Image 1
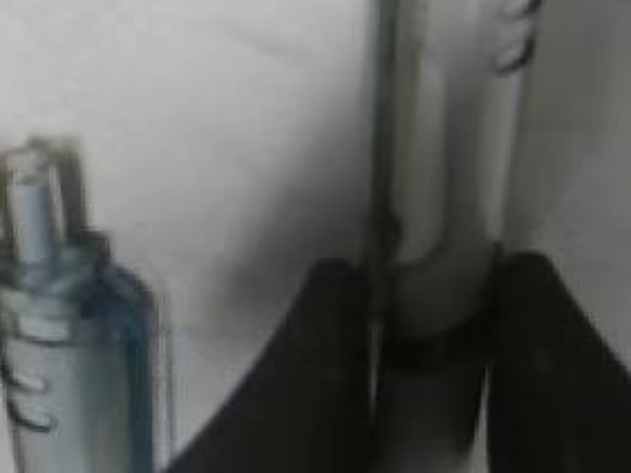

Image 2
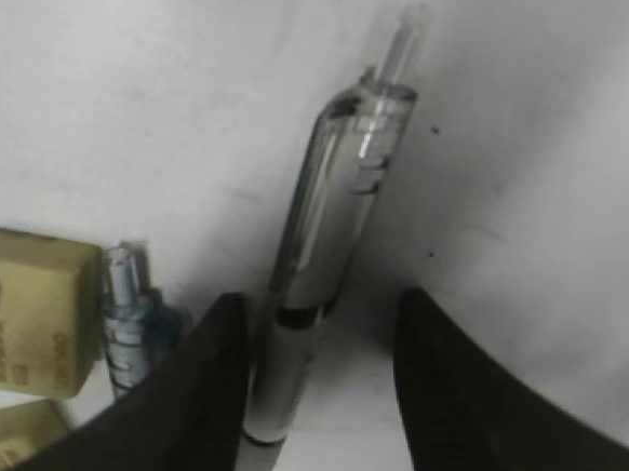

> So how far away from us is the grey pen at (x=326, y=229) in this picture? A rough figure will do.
10cm
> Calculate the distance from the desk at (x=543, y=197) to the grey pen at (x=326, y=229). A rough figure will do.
4cm
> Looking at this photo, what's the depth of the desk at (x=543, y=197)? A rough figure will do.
10cm
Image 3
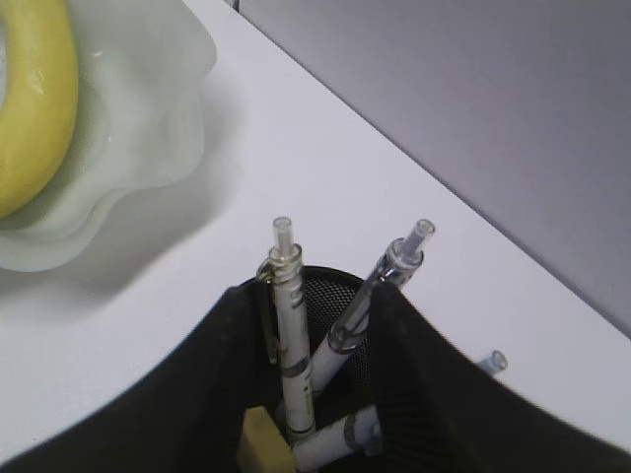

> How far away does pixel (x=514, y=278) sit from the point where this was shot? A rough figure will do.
28cm
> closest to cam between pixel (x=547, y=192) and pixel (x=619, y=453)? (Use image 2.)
pixel (x=619, y=453)
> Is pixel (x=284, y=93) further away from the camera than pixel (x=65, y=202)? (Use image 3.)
yep
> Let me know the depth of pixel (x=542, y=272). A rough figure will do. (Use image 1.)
11cm
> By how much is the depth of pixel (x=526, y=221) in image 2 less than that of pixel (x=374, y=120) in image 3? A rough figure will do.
21cm
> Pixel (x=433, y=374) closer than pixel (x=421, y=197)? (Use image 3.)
yep
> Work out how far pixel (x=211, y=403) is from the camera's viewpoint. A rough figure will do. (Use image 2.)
9cm
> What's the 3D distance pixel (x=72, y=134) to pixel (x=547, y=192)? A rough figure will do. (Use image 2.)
9cm
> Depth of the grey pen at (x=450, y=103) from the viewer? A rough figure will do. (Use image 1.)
10cm
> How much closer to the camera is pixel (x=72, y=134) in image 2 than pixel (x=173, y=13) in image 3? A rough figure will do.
17cm
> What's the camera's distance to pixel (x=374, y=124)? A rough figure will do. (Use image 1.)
11cm
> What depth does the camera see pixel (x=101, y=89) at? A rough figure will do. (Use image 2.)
9cm
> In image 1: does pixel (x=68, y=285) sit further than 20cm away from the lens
nope
